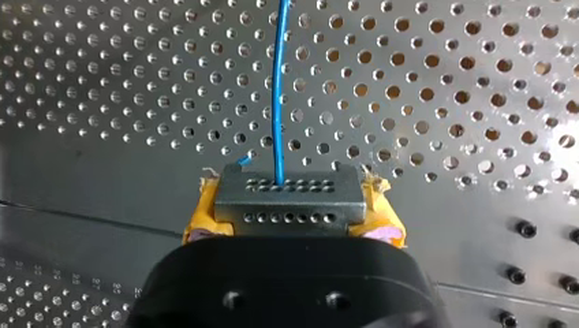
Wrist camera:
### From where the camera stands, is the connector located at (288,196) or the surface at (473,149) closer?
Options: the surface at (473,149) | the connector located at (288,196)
the connector located at (288,196)

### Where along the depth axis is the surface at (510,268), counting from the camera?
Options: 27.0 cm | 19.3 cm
27.0 cm

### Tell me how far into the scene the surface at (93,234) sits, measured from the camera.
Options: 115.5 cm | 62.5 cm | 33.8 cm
33.8 cm

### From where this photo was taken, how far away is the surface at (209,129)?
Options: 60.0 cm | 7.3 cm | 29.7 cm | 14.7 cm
29.7 cm

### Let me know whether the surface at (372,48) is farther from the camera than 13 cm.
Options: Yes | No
Yes

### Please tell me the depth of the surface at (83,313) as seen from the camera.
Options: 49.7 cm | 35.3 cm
35.3 cm

